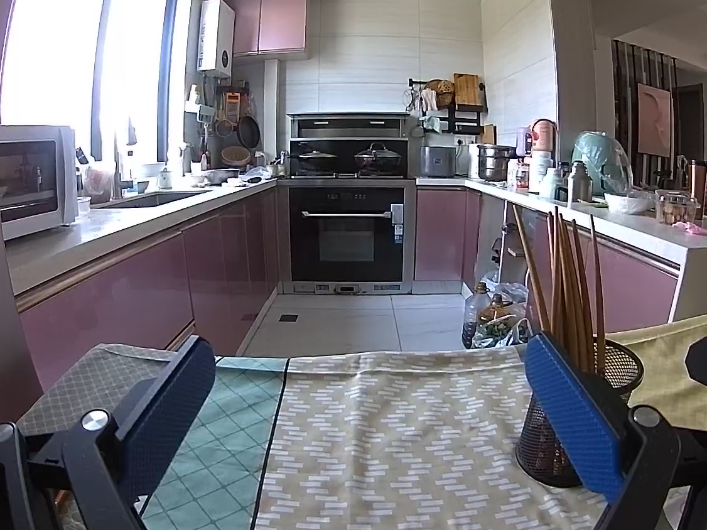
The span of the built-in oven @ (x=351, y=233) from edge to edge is 2.8ft.
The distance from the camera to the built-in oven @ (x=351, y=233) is 8.4ft.
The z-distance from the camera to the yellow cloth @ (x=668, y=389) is 1.0ft.
